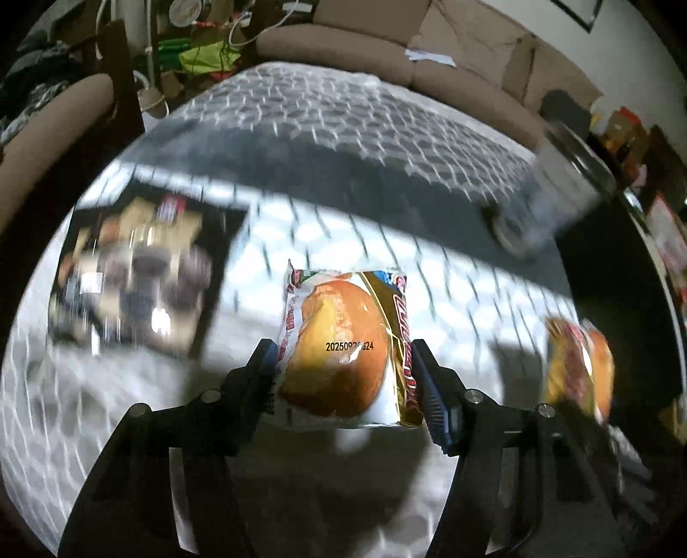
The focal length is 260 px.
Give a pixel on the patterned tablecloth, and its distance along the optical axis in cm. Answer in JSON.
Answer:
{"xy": [365, 142], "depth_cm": 26.8}

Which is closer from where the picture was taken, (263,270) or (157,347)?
(157,347)

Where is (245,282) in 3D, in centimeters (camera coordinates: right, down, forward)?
(-5.9, 0.3, 15.8)

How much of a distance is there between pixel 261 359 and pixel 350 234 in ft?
0.405

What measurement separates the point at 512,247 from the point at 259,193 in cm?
24.0

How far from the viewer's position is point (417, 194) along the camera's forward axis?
237 millimetres

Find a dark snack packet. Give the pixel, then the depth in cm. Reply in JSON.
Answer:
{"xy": [133, 271], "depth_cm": 11.7}

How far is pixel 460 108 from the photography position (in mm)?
768

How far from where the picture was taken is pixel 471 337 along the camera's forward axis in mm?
171

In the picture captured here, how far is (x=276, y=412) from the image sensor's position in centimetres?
9.2

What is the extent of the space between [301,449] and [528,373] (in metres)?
0.179

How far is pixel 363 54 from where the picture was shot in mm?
697

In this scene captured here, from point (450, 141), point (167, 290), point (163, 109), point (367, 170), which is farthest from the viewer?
point (163, 109)

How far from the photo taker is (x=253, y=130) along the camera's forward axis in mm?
243

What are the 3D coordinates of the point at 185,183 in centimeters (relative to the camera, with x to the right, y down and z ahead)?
(-13.2, -8.0, 18.8)

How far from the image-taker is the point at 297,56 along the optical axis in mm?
707

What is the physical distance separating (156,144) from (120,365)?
23.0 cm

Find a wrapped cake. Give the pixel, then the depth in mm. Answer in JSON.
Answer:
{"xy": [343, 356], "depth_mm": 102}

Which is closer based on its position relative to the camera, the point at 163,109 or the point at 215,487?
the point at 215,487

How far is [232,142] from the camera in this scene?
226 mm
